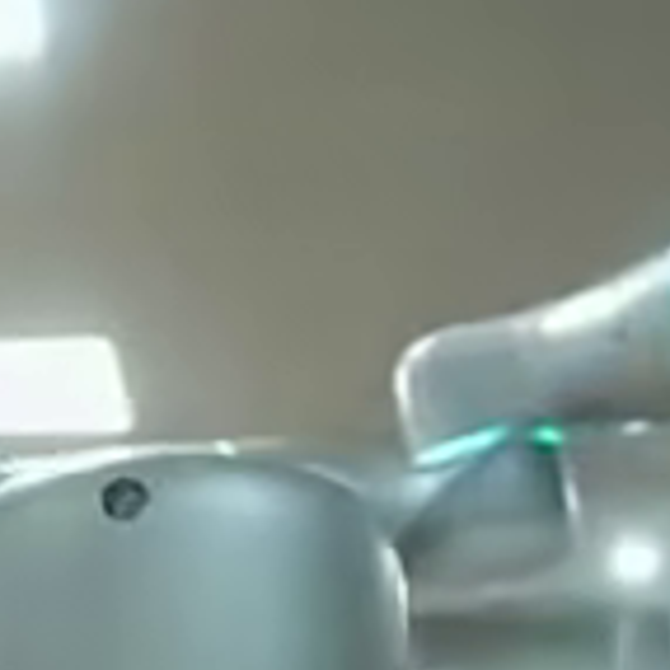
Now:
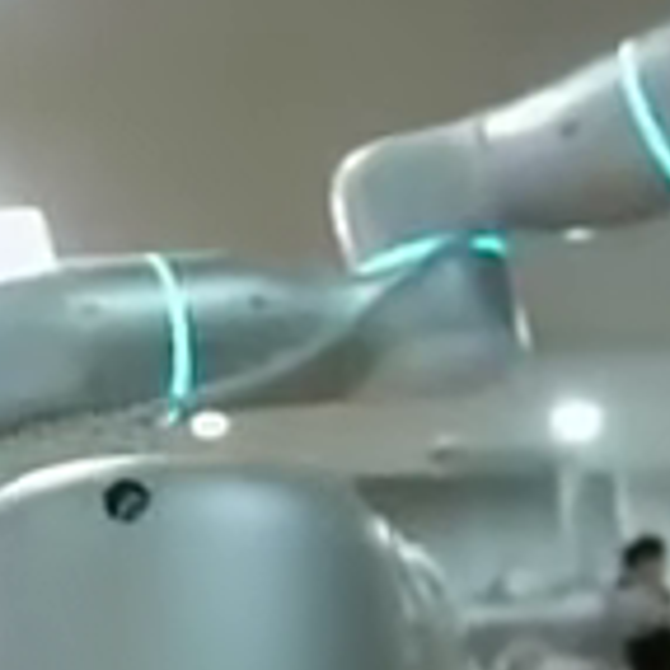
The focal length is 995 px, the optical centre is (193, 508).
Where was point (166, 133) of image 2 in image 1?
[237, 271]
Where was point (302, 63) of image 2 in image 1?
[371, 205]
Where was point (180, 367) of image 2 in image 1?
hidden
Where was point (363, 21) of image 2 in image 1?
[432, 164]
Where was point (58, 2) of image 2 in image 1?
[134, 139]
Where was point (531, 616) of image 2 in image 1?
out of view
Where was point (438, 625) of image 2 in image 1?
out of view
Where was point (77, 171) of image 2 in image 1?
[148, 305]
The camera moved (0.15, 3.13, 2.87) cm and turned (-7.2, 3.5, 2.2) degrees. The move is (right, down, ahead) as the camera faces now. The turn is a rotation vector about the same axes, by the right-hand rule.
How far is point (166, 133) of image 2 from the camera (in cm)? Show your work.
Match in image 1: (237, 271)
Lens distortion: too large to triangulate
Estimated depth ≈ 270.7 cm
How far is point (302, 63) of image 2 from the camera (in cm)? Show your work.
Match in image 1: (371, 205)
Lens distortion: too large to triangulate
Estimated depth ≈ 242.9 cm
